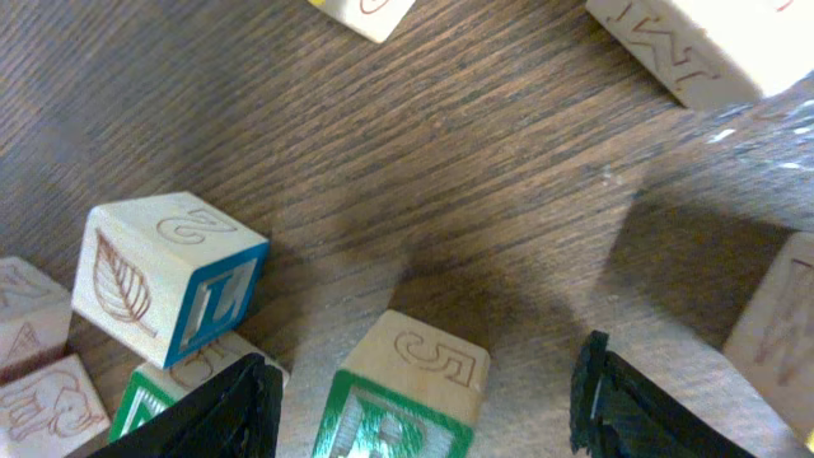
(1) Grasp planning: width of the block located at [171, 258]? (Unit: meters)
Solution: 0.045 meters
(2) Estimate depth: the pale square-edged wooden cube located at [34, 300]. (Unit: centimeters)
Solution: I'd estimate 13.9 centimeters.
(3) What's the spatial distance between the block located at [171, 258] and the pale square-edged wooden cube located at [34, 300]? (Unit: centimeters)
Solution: ~9.0 centimeters
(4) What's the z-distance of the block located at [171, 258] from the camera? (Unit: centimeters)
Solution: Depth: 9.2 centimeters.
